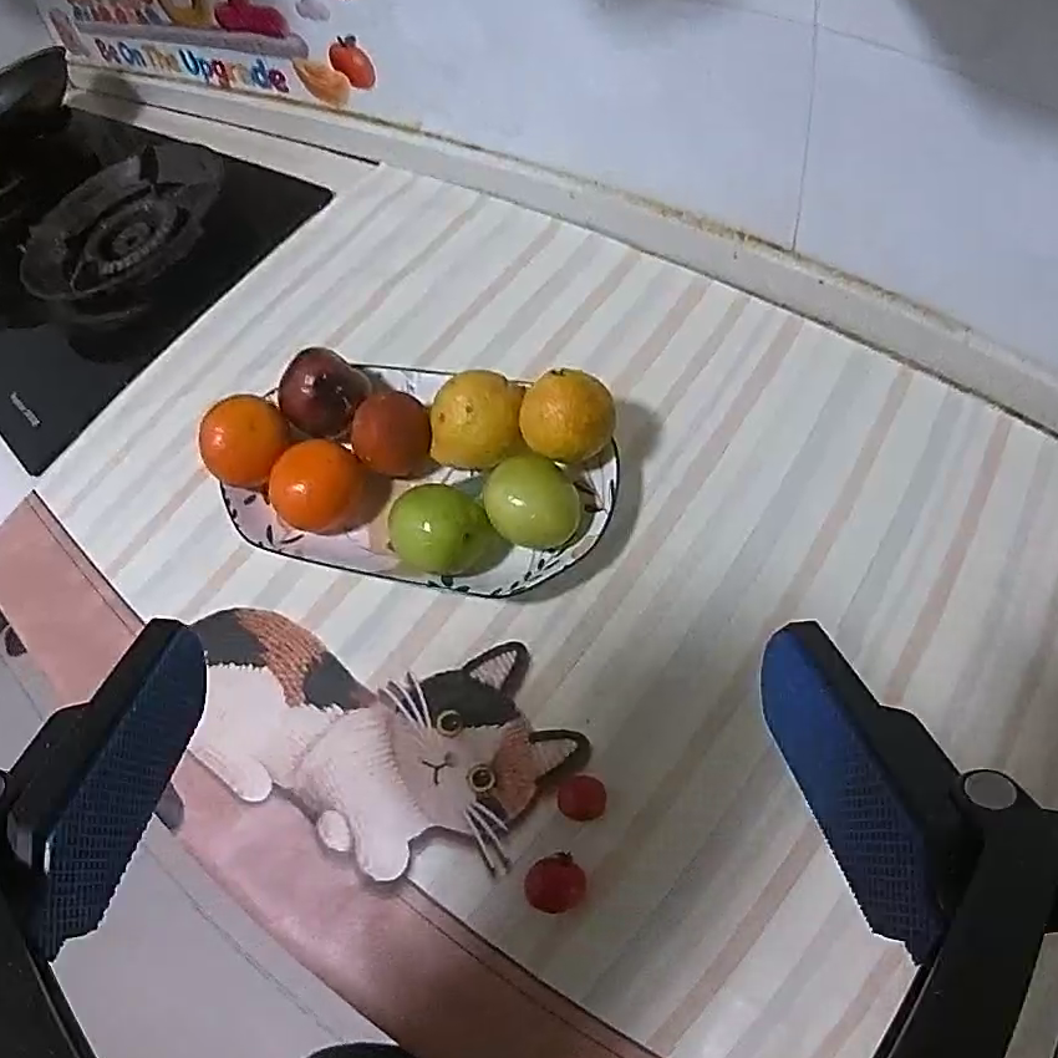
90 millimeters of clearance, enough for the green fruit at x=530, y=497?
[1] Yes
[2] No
[1]
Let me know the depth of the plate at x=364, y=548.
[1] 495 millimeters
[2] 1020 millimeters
[1]
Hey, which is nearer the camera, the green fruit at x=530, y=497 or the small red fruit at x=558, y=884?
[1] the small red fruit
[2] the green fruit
[1]
